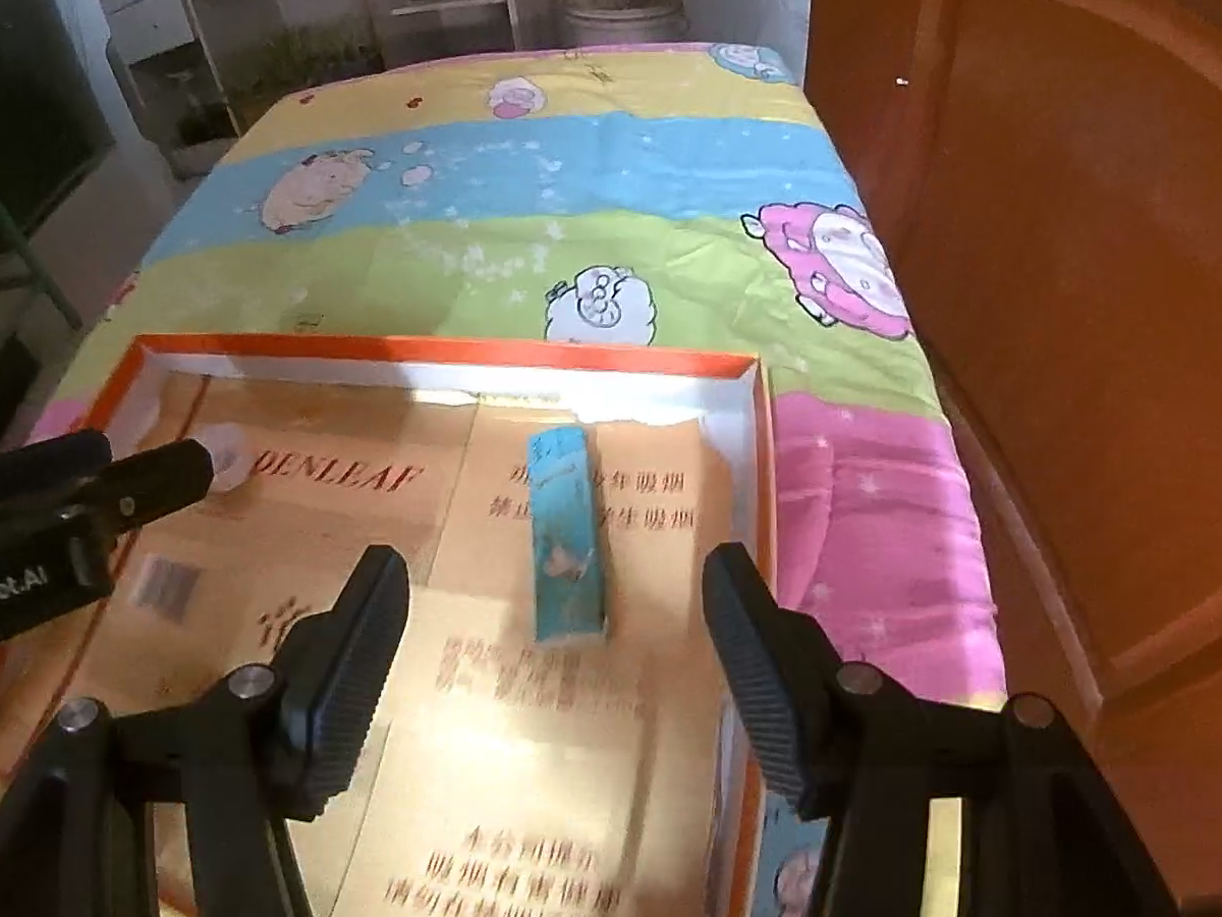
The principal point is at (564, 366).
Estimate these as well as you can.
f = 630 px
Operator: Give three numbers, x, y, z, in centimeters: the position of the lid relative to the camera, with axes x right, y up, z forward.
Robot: (-14.6, -3.0, 24.5)
